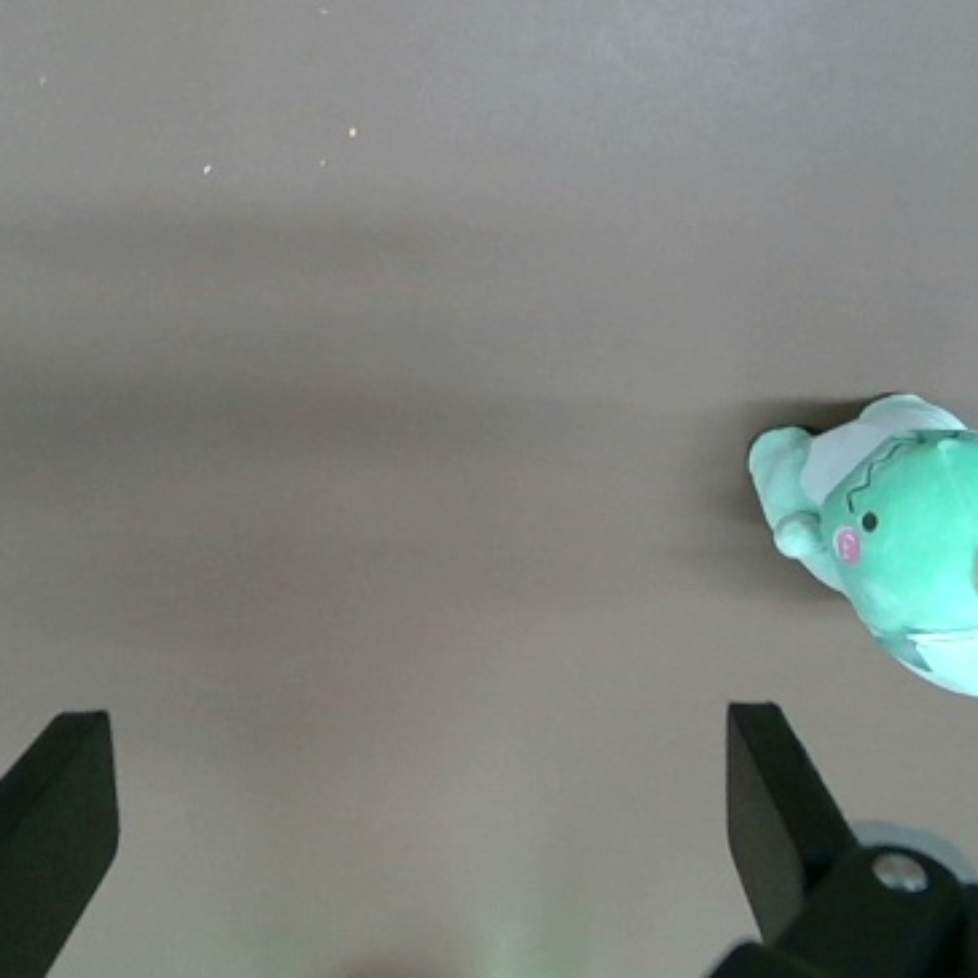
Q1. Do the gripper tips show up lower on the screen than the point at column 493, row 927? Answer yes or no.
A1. No

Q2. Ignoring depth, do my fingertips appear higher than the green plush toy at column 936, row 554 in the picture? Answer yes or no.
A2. No

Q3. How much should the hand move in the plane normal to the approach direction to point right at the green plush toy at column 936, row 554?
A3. 0.19 metres to the right / 0.05 metres down

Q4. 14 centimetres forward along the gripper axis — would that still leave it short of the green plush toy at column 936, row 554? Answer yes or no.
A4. Yes

